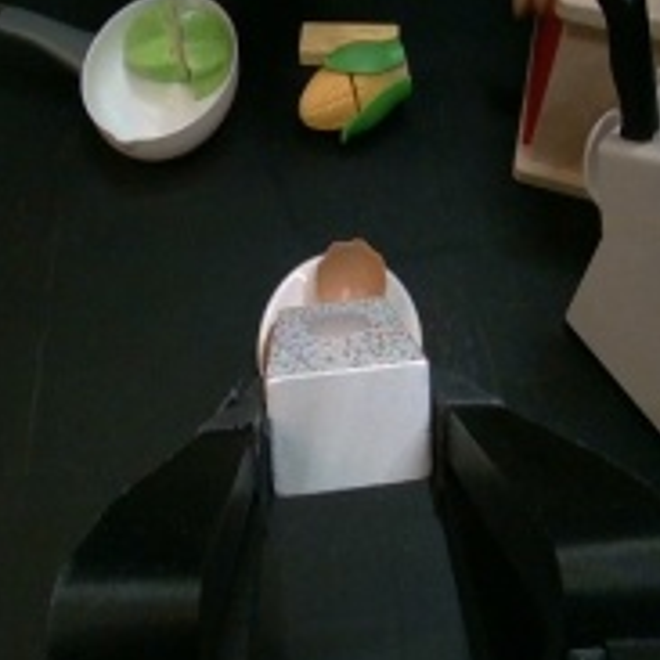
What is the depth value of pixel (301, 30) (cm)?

44.8

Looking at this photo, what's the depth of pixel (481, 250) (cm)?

36.6

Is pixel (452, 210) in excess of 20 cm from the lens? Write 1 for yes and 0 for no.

1

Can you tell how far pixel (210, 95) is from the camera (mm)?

410

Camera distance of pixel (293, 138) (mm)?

407

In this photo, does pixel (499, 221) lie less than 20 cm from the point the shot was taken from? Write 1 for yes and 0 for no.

0

